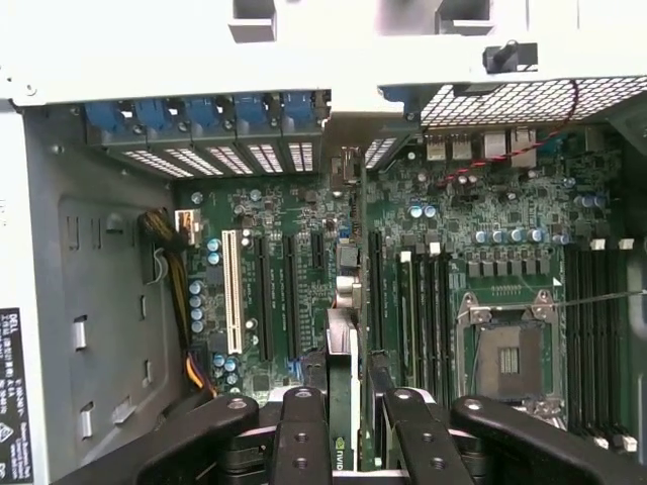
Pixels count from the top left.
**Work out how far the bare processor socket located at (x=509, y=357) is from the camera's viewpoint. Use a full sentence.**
From the viewpoint of this photo, the bare processor socket located at (x=509, y=357) is 29.0 centimeters away.

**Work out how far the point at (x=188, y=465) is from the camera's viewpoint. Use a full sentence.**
From the viewpoint of this photo, the point at (x=188, y=465) is 8.5 centimeters away.

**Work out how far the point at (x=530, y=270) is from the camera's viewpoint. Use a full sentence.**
From the viewpoint of this photo, the point at (x=530, y=270) is 28.3 centimeters away.

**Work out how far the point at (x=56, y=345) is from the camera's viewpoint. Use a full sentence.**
From the viewpoint of this photo, the point at (x=56, y=345) is 15.2 centimeters away.

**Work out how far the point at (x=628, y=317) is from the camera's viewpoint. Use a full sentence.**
From the viewpoint of this photo, the point at (x=628, y=317) is 29.4 centimeters away.

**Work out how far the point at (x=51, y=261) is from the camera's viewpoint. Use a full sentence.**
From the viewpoint of this photo, the point at (x=51, y=261) is 15.2 centimeters away.

